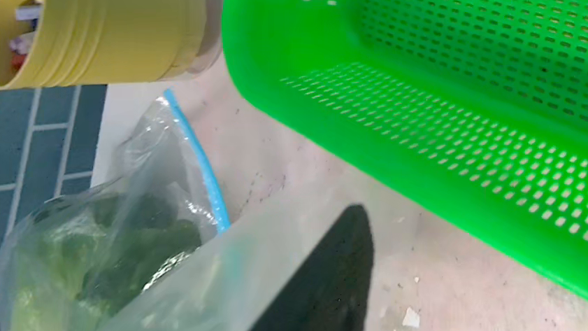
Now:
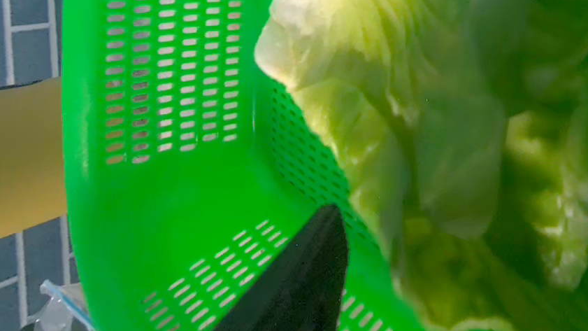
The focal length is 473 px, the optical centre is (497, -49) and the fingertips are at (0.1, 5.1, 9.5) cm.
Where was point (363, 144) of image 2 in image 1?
out of view
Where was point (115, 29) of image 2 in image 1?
out of view
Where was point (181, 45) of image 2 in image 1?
out of view
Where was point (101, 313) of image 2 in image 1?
[250, 86]
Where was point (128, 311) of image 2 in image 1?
[271, 85]
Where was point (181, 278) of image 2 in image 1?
[305, 75]
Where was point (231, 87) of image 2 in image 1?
out of view
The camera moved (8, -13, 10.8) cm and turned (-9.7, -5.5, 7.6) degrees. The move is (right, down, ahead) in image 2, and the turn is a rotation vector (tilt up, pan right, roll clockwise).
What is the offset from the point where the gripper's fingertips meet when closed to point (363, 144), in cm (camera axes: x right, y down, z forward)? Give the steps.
In image 1: out of view, so can't triangulate
Depth ≈ 10.8 cm
Right of the camera ≈ -3.1 cm
Down from the camera ≈ 4.1 cm
From the fingertips = (right, down, depth) − fingertips = (-3.1, 4.1, 10.8) − (0.1, 5.1, 9.5) = (-3.2, -1.0, 1.3) cm
Would closing now pinch that exact spot? no
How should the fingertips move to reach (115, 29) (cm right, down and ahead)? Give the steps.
In image 1: out of view, so can't triangulate
Depth ≈ 25.6 cm
Right of the camera ≈ -20.8 cm
Down from the camera ≈ 3.9 cm
From the fingertips = (right, down, depth) − fingertips = (-20.8, 3.9, 25.6) − (0.1, 5.1, 9.5) = (-20.9, -1.2, 16.1) cm
Would closing now pinch that exact spot? no
